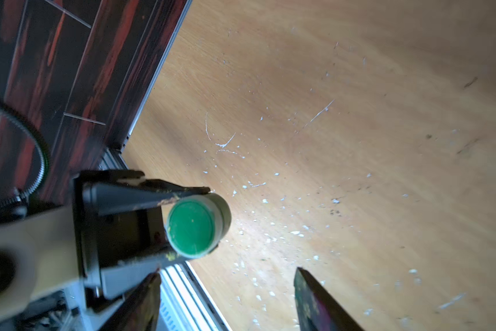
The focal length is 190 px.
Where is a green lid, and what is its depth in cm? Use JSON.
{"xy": [191, 223], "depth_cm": 10.6}
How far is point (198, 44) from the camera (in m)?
0.486
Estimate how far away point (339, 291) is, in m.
0.292
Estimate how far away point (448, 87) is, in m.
0.246
